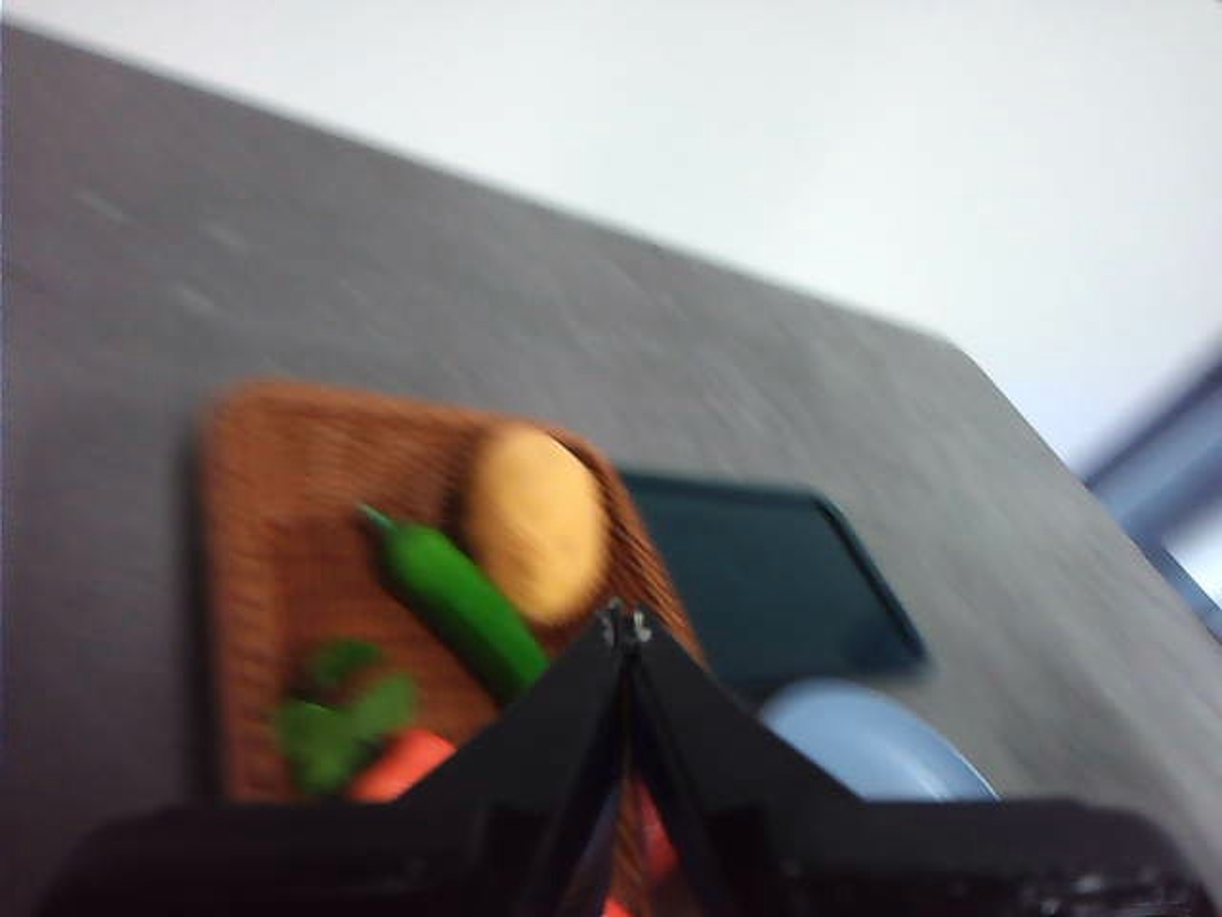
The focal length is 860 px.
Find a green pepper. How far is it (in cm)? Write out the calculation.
Position in the image: (447, 591)
Edges: (422, 617), (476, 567)
Size in the image = sqrt((476 - 422)**2 + (617 - 567)**2) = 74 px
Physical size ~ 3.0 cm
Depth = focal length * physical size / size in the image = 860 * 3.0 / 74 = 34.9 cm
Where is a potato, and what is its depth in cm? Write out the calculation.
Position in the image: (537, 533)
Edges: (477, 455), (597, 588)
Size in the image = sqrt((597 - 477)**2 + (588 - 455)**2) = 179 px
Physical size ~ 8.3 cm
Depth = focal length * physical size / size in the image = 860 * 8.3 / 179 = 39.9 cm
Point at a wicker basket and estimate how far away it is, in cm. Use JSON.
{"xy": [294, 453], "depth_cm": 37.3}
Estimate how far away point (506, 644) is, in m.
0.36
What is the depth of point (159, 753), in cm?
29.8
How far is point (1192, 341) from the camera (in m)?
1.36
